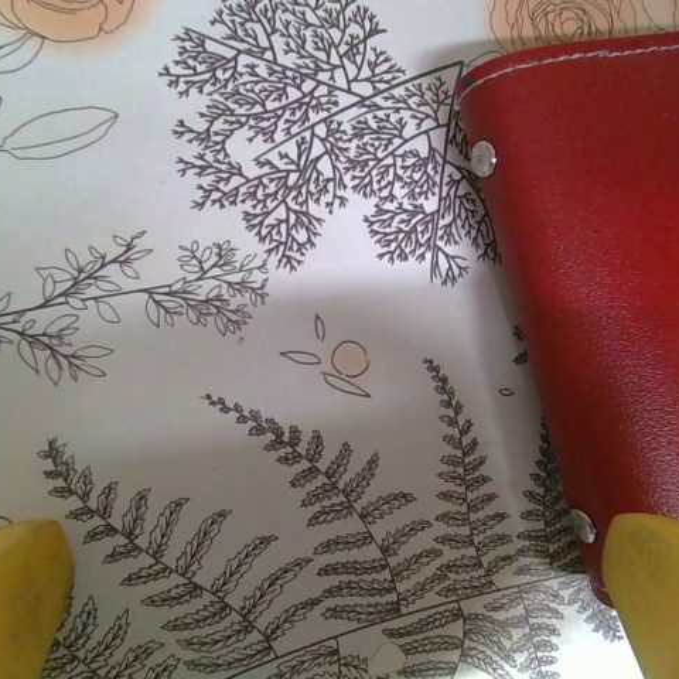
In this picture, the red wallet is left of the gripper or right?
Right.
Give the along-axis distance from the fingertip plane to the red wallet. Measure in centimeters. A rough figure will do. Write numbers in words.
Four centimetres.
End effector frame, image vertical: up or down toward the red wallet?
Up.
